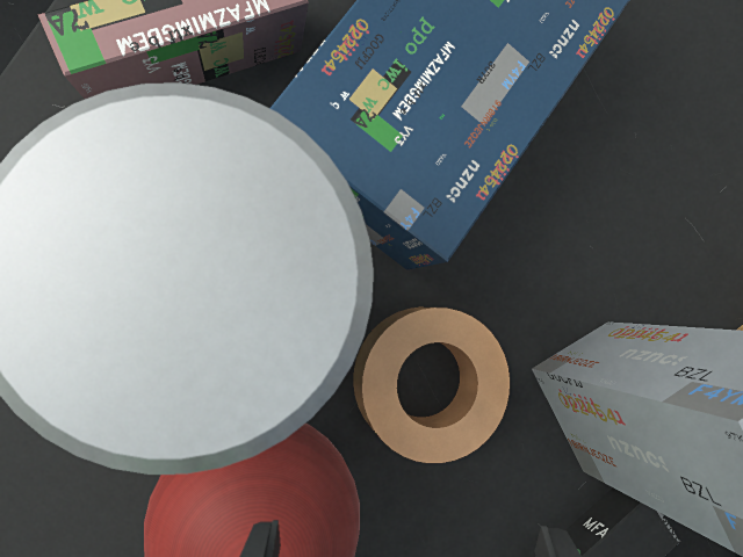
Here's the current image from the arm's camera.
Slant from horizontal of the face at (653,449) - 90°
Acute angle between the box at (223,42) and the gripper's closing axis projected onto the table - 24°
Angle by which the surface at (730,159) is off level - 0°
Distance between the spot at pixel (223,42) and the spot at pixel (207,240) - 113 mm
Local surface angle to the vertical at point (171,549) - 47°
